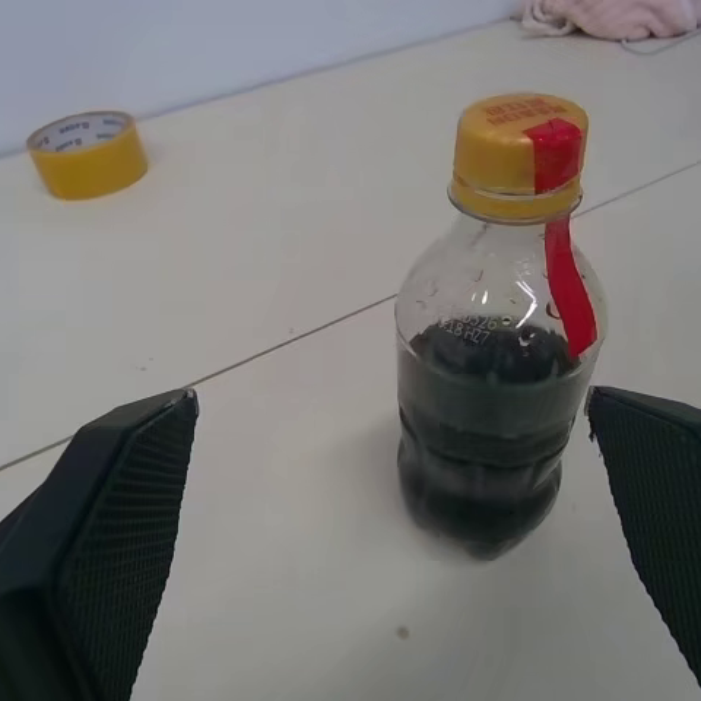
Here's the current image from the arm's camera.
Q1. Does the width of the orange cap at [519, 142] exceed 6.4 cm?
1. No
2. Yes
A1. 1

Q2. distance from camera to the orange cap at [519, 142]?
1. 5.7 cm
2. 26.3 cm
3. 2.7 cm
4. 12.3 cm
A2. 4

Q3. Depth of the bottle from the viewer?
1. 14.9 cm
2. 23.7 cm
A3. 1

